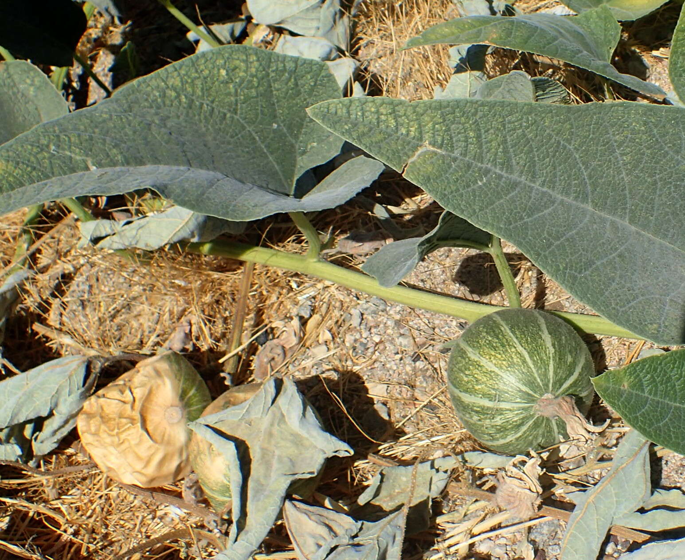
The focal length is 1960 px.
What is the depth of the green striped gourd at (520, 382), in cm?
101.7
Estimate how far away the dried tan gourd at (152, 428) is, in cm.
105.9
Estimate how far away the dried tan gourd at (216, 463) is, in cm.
103.9
